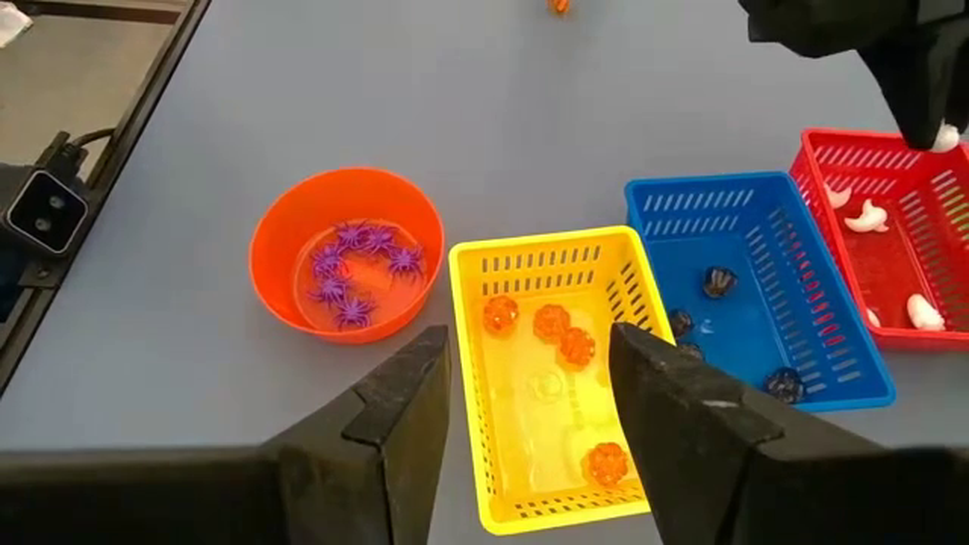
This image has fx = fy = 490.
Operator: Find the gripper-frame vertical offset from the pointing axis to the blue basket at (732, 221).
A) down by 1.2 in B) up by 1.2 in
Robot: A
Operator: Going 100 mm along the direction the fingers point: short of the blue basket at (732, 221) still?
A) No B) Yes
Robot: B
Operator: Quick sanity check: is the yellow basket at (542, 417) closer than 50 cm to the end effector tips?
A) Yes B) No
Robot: A
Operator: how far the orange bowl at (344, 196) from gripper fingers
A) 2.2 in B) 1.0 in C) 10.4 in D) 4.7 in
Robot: C
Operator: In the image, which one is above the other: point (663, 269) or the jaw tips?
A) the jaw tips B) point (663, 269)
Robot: B
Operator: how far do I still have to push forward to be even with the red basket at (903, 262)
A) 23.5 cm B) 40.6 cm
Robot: A
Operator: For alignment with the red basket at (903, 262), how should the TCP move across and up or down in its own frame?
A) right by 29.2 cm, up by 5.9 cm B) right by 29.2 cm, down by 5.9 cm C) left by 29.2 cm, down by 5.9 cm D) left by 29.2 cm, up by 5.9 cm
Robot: B
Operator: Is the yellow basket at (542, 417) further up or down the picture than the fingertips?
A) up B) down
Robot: B
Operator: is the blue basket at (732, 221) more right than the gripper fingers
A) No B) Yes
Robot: B
